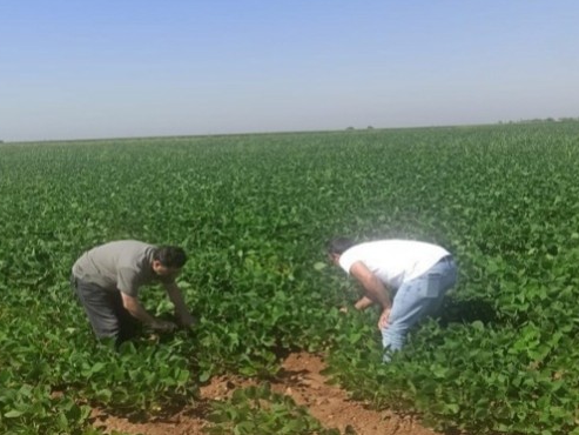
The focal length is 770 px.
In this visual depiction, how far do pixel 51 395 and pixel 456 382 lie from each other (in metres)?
2.76

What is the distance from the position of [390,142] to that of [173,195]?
110 feet

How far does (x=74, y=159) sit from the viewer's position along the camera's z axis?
42.6 m

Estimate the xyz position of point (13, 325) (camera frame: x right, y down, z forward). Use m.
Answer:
(-2.29, 0.89, 6.39)

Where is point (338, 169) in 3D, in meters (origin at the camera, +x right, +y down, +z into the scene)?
(1.48, -1.43, 23.17)

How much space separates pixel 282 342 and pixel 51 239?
228 inches

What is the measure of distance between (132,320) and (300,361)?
147 centimetres

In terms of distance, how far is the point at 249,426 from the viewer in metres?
4.43

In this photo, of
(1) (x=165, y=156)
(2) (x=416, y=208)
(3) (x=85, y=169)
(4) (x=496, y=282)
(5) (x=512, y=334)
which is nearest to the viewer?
(5) (x=512, y=334)

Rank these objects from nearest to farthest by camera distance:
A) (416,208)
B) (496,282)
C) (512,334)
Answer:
(512,334), (496,282), (416,208)

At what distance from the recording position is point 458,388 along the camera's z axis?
4690mm

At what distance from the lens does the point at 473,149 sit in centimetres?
3291

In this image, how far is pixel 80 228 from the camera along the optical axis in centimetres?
1139

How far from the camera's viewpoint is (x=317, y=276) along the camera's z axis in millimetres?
7673

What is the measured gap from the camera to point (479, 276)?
7423 mm

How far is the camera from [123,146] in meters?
68.3

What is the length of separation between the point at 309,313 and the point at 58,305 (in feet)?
8.31

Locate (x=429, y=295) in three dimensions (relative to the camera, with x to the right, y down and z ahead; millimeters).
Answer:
(1024, 572, 5663)

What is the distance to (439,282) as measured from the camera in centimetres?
573

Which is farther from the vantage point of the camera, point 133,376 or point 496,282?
point 496,282

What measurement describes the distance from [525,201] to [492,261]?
4.95 metres

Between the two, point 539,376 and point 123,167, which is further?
point 123,167
